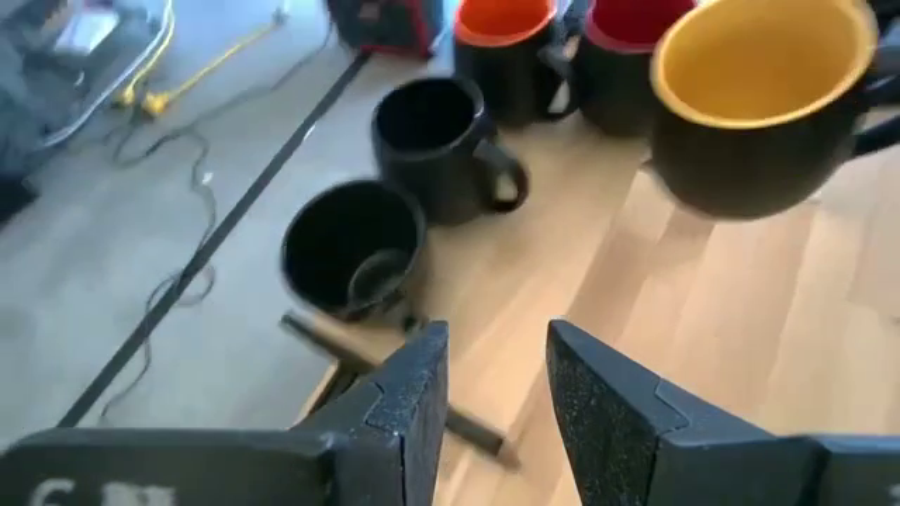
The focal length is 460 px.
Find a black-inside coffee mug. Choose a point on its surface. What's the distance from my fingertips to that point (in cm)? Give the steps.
Where the fingertips would meet: at (496, 337), depth ≈ 11.0 cm
Black-inside coffee mug: at (355, 252), depth ≈ 39.1 cm
Ahead = object depth - fingertip depth = 39.1 - 11.0 = 28.1 cm
Right of the fingertips ≈ -9.5 cm
Down from the fingertips ≈ -2.4 cm
Straight-line distance = √(ahead² + right² + down²) = √(28.1² + (-9.5)² + (-2.4)²) = 29.8 cm
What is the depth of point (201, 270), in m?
1.669
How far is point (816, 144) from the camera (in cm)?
21.7
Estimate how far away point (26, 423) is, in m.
1.470
